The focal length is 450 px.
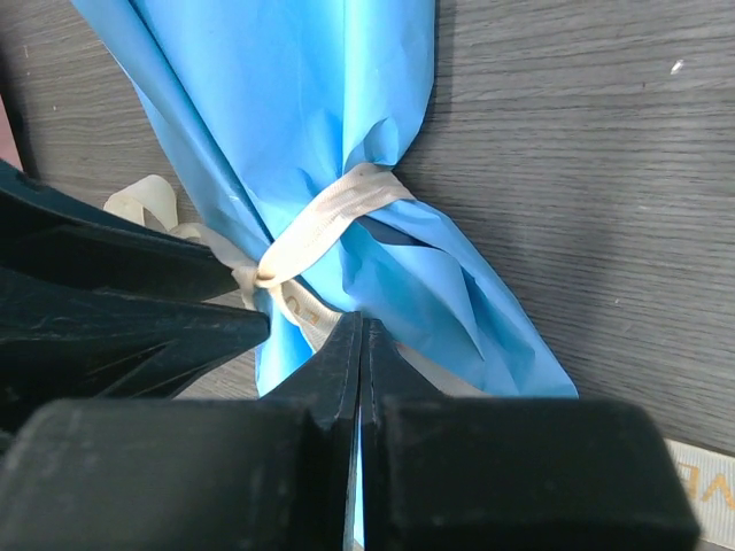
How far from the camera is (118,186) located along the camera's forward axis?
32.4cm

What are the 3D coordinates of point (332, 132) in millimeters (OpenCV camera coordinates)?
(-14, -56, 176)

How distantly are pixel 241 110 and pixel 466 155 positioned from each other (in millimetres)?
87

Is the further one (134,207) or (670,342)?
(134,207)

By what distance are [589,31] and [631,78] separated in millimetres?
21

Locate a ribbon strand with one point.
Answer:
(301, 308)

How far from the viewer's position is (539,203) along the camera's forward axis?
0.520 feet

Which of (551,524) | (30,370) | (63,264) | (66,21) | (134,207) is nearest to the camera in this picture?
(551,524)

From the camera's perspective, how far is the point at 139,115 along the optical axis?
11.68 inches

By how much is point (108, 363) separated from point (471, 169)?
141 mm

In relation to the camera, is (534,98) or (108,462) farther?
(534,98)

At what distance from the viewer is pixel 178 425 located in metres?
0.03

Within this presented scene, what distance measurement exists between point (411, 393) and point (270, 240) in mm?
106

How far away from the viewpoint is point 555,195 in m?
0.15

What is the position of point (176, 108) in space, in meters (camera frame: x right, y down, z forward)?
(-0.072, -0.062, 0.166)

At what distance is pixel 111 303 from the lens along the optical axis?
12.8 centimetres

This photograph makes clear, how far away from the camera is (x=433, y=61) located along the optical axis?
0.17 m

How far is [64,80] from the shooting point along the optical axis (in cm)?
35.1
